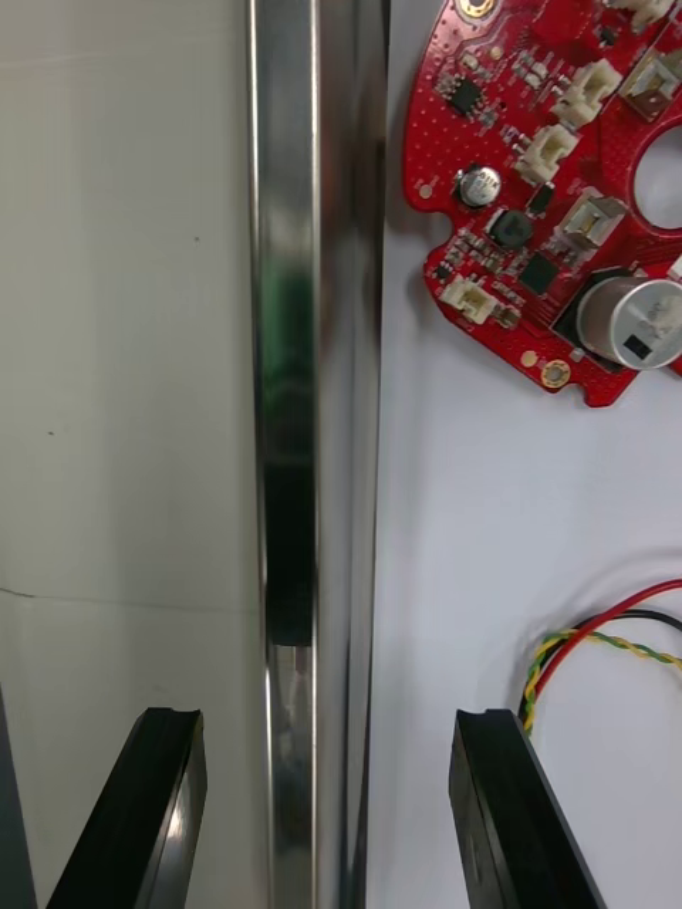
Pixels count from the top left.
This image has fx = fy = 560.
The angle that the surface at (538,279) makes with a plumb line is 78 deg.
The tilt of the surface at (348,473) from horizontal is 73 deg.
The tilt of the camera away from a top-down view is 17 deg.
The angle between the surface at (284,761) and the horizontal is 3 deg.
